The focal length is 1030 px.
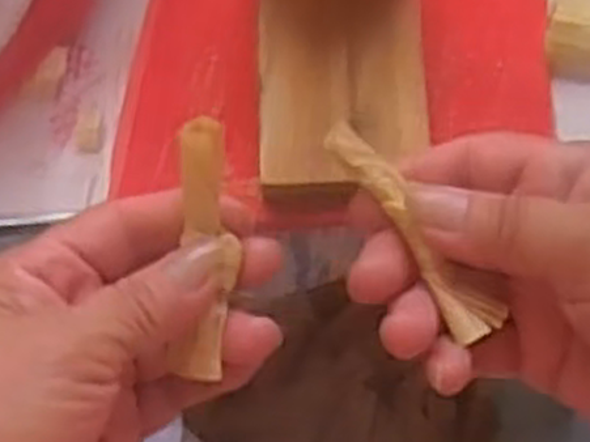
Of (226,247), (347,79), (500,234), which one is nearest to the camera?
(500,234)

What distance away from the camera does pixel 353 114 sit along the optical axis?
14.37 inches

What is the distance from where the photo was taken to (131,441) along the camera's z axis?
0.32 metres

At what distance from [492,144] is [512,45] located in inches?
3.85

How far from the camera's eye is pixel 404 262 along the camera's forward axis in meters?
0.29

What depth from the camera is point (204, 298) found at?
0.987ft

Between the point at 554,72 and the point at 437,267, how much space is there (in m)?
0.13

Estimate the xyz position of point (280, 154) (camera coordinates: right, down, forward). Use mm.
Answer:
(-5, -23, 363)

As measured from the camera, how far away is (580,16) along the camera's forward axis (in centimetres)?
38.5

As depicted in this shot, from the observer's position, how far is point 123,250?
314mm

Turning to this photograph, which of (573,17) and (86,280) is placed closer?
(86,280)

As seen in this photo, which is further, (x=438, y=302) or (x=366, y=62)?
(x=366, y=62)

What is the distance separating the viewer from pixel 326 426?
0.64 meters

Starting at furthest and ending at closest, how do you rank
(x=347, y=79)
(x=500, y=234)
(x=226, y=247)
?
1. (x=347, y=79)
2. (x=226, y=247)
3. (x=500, y=234)

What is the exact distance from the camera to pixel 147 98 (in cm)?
39.5

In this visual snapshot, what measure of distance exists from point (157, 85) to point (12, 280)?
124mm

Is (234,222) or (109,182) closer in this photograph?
(234,222)

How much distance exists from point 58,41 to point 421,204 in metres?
0.18

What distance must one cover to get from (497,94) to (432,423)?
1.008 feet

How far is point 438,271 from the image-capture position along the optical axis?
0.958ft

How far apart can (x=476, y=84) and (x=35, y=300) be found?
0.18 metres

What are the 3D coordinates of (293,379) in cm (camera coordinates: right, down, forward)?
(-0.1, 9.9, 64.8)

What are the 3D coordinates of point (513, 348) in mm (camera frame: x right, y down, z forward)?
(65, 38, 306)
